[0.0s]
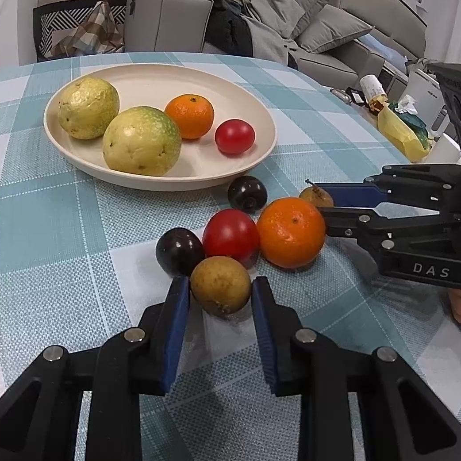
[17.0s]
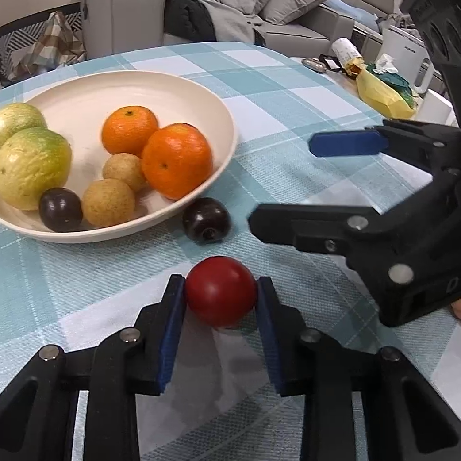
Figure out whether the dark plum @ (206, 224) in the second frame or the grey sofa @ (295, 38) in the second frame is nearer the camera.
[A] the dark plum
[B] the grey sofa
A
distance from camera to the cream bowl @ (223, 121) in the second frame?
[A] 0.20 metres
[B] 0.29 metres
A
